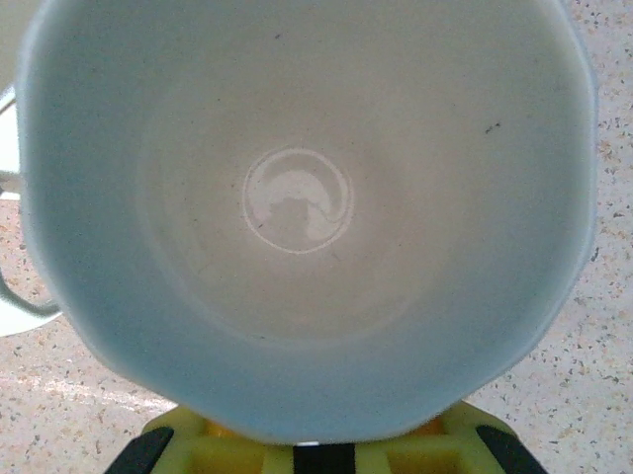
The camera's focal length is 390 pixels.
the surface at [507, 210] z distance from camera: 2.8 in.
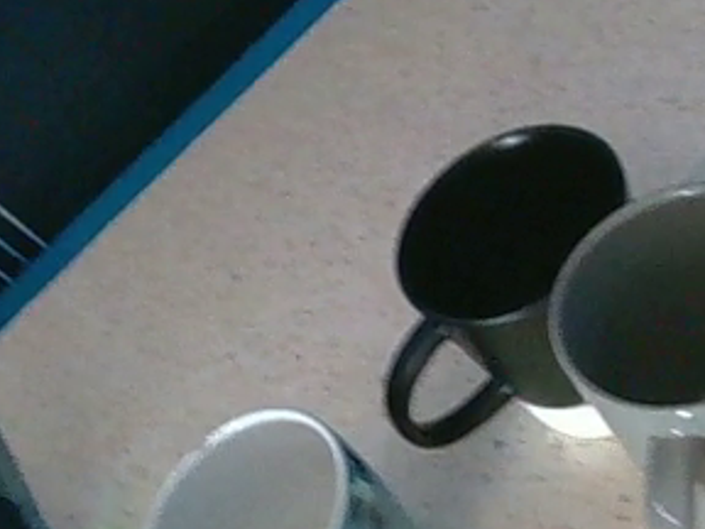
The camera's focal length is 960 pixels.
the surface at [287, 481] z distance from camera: 13.8 in.
